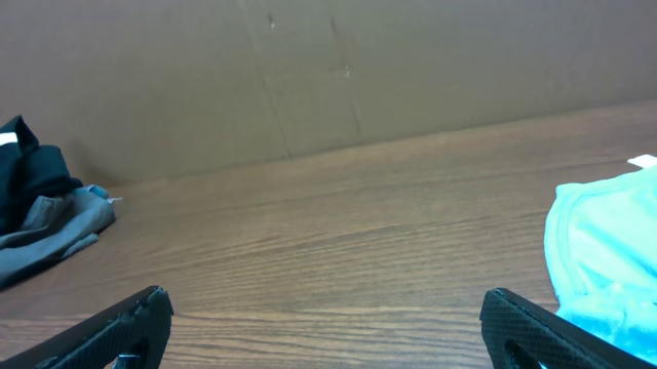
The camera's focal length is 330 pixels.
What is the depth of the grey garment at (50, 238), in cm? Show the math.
Actual size ≈ 9.9 cm
Edge pixels: (33, 203), (61, 259)
Apparent size = √((61 - 33)² + (259 - 203)²) = 63 px
Distance = focal length · actual size / apparent size = 330 · 9.9 / 63 = 51.9 cm
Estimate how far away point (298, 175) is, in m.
0.595
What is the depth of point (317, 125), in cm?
63.1
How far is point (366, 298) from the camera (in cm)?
32.1
